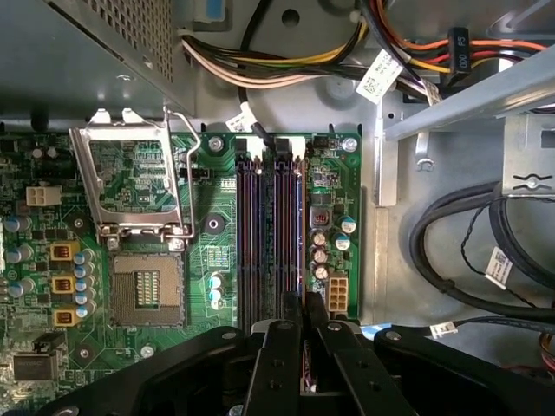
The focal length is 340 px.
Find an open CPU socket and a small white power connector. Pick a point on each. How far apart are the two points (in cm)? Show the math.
Open CPU socket: pixel (146, 290), depth ~ 19.0 cm
Small white power connector: pixel (336, 295), depth ~ 18.0 cm
Gap across the image ~ 10.4 cm
Depth gap = 19.0 - 18.0 = 1.0 cm
Total distance = sqrt(gap across the image**2 + depth gap**2) = sqrt(10.4**2 + 1.0**2) = 10.4 cm
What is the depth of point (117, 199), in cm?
18.6
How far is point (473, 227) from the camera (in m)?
0.20
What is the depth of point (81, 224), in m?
0.19
